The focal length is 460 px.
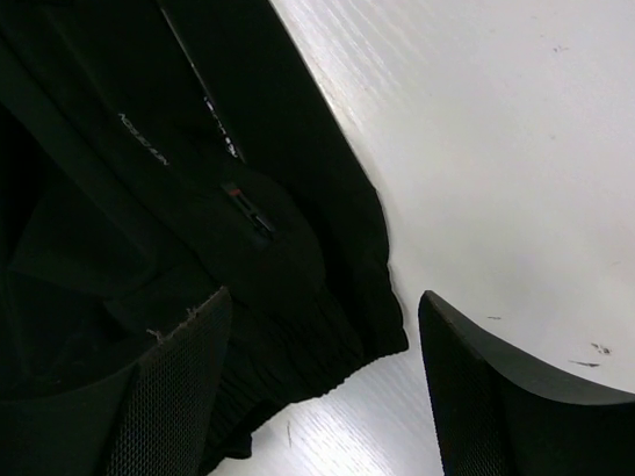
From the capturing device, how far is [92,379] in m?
0.08

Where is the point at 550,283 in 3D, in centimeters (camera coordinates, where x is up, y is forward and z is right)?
(-2.4, 23.4, 12.3)

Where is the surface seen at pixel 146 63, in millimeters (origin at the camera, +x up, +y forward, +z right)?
(84, 224, -82)

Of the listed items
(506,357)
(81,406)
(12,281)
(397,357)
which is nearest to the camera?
(81,406)

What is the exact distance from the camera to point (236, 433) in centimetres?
23.7

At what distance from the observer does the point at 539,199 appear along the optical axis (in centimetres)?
22.9

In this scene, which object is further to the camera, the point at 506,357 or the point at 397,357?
the point at 397,357

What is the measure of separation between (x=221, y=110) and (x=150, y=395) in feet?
0.59

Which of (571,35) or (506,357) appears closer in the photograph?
(506,357)

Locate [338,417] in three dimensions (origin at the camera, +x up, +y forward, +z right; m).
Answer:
(-0.103, 0.259, 0.012)

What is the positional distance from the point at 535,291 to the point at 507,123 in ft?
0.29

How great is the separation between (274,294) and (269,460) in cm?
14.2

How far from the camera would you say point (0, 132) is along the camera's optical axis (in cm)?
22.9

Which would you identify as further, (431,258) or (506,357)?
(431,258)

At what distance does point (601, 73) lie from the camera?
21.7cm

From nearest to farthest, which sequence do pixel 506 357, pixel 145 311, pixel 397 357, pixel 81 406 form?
pixel 81 406, pixel 506 357, pixel 145 311, pixel 397 357

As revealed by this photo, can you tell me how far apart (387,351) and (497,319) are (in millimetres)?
62

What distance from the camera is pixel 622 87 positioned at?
0.710ft

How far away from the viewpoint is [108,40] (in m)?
0.21

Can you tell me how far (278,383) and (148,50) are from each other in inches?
6.73

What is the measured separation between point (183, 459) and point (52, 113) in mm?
144

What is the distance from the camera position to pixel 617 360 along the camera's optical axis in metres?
0.23

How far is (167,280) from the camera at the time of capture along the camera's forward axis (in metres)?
0.17
